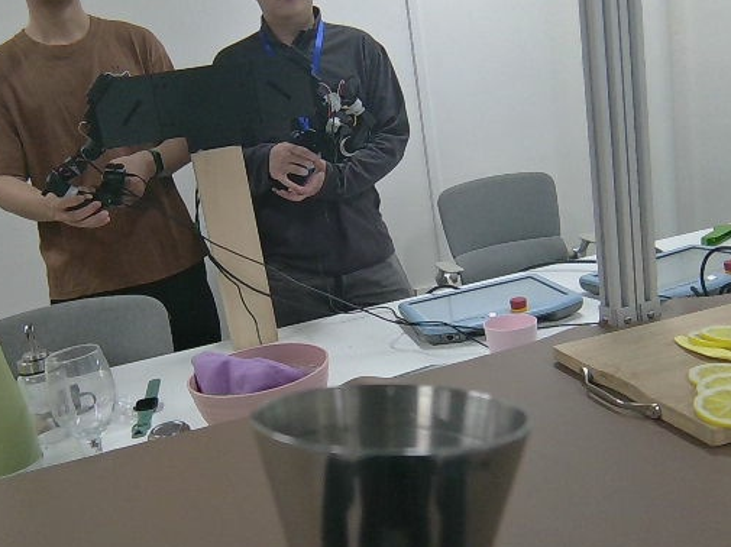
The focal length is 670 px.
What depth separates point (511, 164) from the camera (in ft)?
9.591

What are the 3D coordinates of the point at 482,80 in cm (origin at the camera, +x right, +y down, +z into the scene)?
(47.9, -79.2, 281.7)

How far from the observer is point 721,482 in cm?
49.4

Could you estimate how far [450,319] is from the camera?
1224 millimetres

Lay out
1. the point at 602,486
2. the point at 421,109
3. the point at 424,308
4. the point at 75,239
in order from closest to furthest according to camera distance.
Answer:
the point at 602,486 → the point at 424,308 → the point at 75,239 → the point at 421,109

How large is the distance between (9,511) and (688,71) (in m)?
2.724

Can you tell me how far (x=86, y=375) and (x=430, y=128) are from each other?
2.218m

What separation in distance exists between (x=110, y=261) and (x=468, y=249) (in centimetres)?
131.2

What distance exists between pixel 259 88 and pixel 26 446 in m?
0.779

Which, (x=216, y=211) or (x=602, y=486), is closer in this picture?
(x=602, y=486)

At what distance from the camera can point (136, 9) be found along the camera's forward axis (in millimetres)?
2375

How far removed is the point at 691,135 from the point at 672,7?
0.481 metres

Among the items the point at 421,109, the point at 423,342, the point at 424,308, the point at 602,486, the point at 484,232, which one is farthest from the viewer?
the point at 421,109

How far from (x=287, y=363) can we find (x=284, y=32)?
936 millimetres

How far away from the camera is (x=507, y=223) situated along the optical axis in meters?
2.475

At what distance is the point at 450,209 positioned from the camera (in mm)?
2426

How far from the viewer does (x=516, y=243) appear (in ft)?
8.129

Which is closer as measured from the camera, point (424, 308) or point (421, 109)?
point (424, 308)

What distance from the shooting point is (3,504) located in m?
0.614

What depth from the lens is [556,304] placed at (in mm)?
1202

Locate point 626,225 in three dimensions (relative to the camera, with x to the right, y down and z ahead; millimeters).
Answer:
(301, -56, 799)

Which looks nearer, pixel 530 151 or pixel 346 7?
pixel 346 7

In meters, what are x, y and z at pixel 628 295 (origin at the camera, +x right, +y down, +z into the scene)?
(0.313, 0.027, 0.819)
